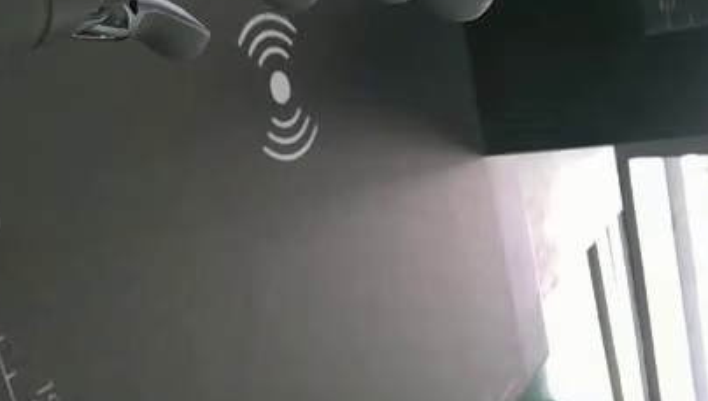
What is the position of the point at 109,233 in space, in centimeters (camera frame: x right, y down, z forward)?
(-7.0, 0.9, 21.1)

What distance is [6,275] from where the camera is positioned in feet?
0.598

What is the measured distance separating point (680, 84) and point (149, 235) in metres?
0.267

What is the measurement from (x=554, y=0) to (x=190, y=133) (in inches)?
8.86

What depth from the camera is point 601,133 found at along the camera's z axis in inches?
15.62

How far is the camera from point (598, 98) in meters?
0.393

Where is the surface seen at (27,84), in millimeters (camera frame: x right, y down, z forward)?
(-84, -30, 188)

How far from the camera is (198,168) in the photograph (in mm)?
246

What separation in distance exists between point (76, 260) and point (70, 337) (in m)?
0.021

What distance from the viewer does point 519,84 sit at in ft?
1.355

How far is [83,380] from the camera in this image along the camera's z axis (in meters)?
0.201

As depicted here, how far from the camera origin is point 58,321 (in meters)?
0.194

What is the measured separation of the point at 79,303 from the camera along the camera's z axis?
0.658ft

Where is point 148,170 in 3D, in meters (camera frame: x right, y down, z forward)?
(-0.062, -0.009, 0.225)

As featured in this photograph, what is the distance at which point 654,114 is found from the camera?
0.380m
